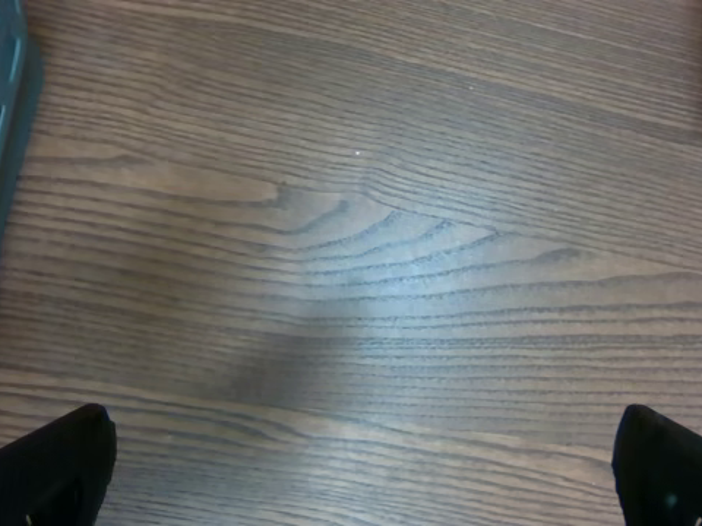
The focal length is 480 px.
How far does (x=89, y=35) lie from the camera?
258mm

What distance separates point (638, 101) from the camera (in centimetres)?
30.1

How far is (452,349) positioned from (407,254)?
0.202 ft

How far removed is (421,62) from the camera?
0.283 metres

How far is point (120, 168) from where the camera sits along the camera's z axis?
257 millimetres

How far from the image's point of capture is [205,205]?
0.262 metres

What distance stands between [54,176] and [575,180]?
0.299 m

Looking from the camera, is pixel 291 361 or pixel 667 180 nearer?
pixel 291 361

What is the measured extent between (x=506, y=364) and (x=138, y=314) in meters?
0.210

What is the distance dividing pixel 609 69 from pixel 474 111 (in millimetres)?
97

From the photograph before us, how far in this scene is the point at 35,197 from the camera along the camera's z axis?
0.821ft

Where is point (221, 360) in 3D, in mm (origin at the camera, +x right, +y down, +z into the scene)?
(-70, 53, 259)

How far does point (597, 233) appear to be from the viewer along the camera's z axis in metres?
0.293

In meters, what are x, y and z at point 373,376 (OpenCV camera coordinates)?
(0.013, 0.064, 0.270)

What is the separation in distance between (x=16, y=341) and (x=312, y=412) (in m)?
0.158

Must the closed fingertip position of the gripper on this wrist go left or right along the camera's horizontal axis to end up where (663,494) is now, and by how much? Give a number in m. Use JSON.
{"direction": "right", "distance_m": 0.049}

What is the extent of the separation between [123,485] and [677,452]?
0.856 feet

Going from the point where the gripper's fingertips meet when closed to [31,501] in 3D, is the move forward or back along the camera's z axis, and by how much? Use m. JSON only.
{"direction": "back", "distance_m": 0.023}

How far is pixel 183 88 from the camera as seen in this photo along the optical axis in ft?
0.864

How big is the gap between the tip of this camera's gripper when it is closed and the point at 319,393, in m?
0.175

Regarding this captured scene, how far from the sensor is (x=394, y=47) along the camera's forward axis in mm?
281

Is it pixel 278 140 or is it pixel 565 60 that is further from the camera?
pixel 565 60

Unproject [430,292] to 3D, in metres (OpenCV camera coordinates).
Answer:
(0.046, 0.017, 0.277)

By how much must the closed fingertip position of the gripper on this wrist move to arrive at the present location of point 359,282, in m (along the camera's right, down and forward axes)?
(0.004, -0.023, 0.176)
